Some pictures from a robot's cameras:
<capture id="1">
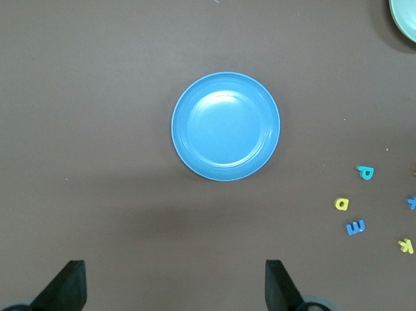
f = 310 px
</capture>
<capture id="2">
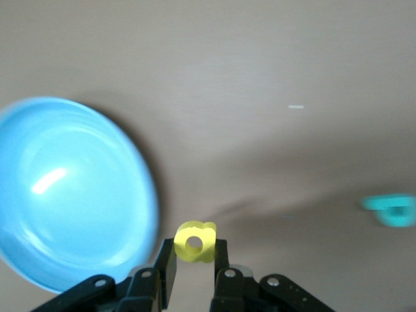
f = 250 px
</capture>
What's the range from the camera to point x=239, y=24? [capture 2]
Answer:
0.206 meters
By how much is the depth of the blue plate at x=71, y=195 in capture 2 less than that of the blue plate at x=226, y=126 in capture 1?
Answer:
0.310 meters
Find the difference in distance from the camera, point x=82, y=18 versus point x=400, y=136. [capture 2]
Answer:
0.040 meters
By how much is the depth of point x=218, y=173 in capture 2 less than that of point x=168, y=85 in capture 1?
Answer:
0.326 meters
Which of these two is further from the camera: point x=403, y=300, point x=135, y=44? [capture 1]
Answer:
point x=403, y=300
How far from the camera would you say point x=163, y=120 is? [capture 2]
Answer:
0.231 meters
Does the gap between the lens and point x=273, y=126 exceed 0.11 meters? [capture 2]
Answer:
yep
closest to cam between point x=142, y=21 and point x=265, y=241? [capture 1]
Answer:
point x=142, y=21
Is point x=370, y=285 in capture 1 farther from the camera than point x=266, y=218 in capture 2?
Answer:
yep
